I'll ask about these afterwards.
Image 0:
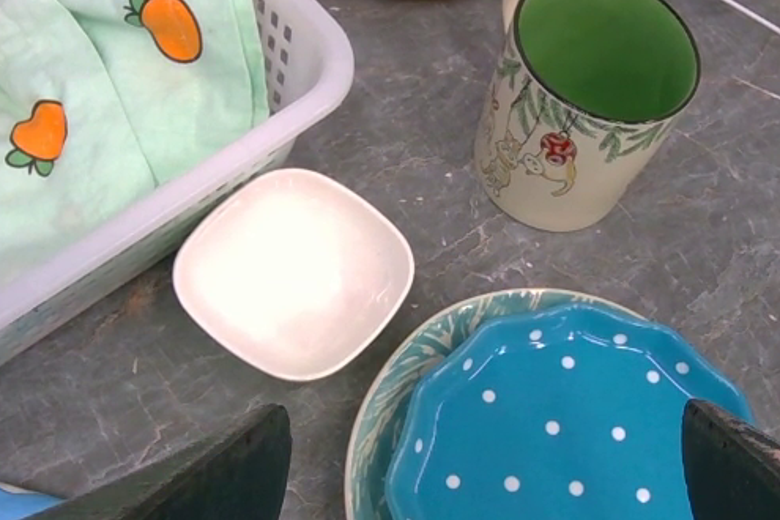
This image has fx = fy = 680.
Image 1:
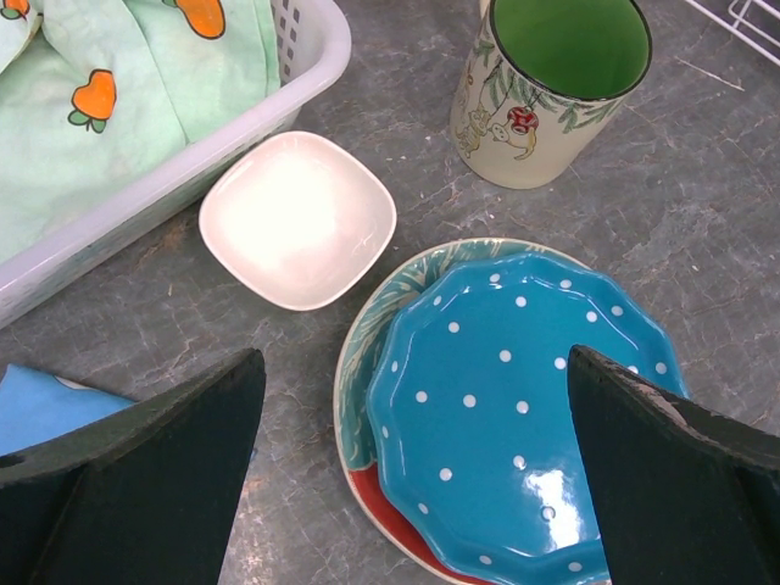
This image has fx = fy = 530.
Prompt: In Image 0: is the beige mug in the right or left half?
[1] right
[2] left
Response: [1] right

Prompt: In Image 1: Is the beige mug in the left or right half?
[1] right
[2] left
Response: [1] right

